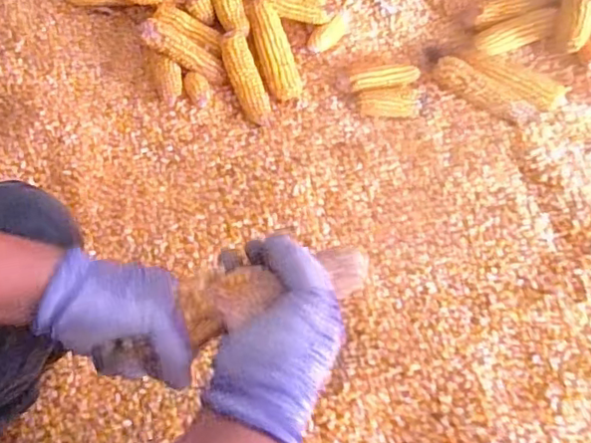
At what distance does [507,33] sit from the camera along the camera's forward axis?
1.033 metres

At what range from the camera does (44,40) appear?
0.931 meters

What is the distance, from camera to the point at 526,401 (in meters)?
0.789

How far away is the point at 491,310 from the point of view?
845mm

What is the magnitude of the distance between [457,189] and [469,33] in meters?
0.319

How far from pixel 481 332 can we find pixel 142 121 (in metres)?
0.556

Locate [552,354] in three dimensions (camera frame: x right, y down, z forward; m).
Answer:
(0.302, 0.156, 0.827)

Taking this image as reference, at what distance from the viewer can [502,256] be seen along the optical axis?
0.881 m

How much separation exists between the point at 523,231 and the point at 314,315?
0.616m

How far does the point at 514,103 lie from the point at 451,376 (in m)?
0.448

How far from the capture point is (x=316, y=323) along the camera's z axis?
1.179 ft

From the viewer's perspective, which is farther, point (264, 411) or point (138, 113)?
point (138, 113)

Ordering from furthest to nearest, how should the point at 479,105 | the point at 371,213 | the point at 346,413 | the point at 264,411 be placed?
the point at 479,105
the point at 371,213
the point at 346,413
the point at 264,411

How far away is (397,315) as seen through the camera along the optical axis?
0.812 m

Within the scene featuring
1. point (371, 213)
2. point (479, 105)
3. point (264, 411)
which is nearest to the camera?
point (264, 411)

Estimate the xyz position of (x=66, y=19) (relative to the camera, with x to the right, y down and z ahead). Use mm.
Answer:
(-413, -367, 964)

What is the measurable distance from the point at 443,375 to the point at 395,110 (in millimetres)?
401

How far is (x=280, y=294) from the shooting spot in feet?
1.238

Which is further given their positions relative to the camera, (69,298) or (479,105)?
(479,105)

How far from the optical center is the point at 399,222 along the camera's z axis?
0.884 metres

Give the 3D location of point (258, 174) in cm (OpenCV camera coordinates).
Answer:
(-5.8, -7.2, 87.5)

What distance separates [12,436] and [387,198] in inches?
23.29

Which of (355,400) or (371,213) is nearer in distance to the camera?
(355,400)
